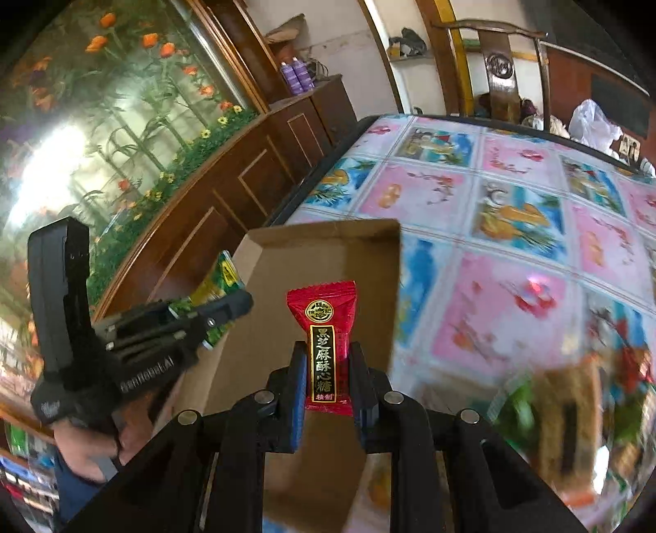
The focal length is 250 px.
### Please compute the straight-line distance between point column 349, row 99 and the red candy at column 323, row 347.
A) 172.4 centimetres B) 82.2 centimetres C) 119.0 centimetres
A

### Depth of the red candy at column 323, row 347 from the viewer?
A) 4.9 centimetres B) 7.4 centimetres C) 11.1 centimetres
C

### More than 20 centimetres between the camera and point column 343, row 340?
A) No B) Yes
A

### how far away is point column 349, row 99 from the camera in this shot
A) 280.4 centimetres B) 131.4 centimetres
B

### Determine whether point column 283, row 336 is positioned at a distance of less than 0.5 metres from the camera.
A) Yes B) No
A

